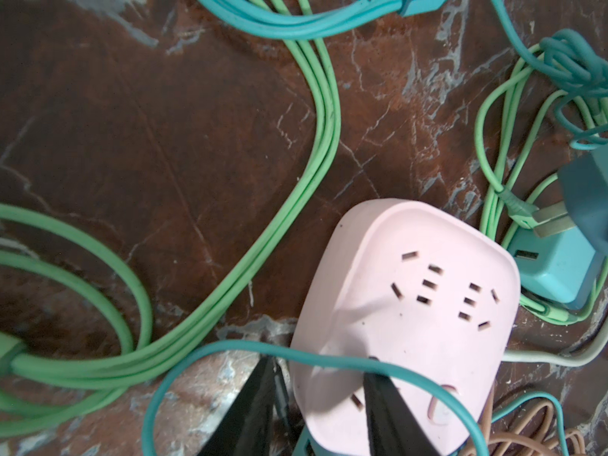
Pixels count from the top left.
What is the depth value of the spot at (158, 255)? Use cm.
around 10.0 centimeters
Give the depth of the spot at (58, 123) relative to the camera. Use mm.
around 87 millimeters
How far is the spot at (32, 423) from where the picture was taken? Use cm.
around 8.3 centimeters
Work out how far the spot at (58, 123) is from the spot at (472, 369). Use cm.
around 18.2 centimeters
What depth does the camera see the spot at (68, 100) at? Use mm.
around 87 millimeters
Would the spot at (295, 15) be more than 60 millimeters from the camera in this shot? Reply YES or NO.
YES
